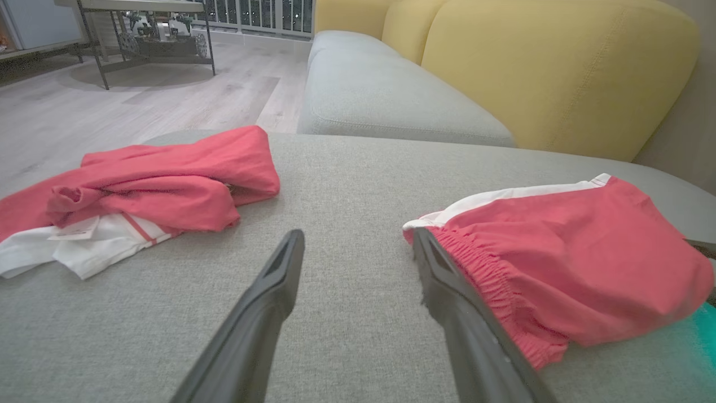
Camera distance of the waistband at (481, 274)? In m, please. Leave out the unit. 0.176
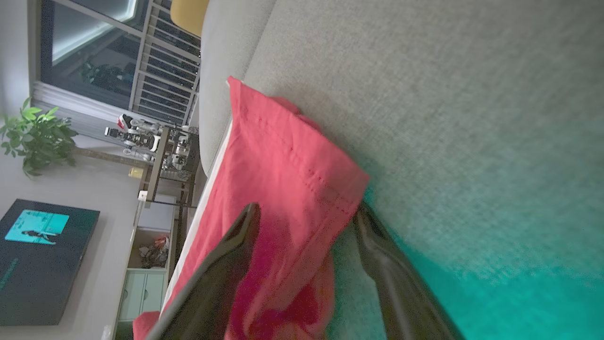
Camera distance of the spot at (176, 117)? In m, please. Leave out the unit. 3.443
